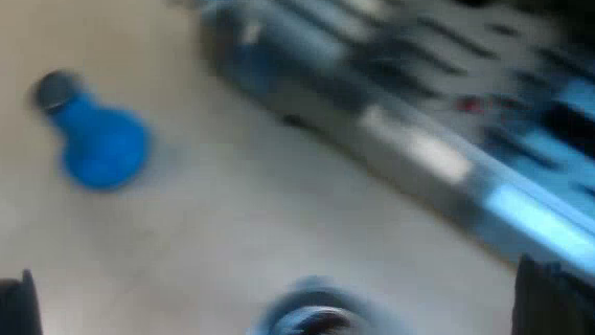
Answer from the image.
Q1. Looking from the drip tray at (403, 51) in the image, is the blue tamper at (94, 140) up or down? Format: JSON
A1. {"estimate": "down"}

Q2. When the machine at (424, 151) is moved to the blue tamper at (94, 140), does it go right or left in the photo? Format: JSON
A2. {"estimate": "left"}

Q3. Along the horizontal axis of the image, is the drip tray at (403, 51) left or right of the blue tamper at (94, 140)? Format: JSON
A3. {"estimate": "right"}

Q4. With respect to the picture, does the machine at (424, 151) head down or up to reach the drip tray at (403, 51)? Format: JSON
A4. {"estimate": "up"}

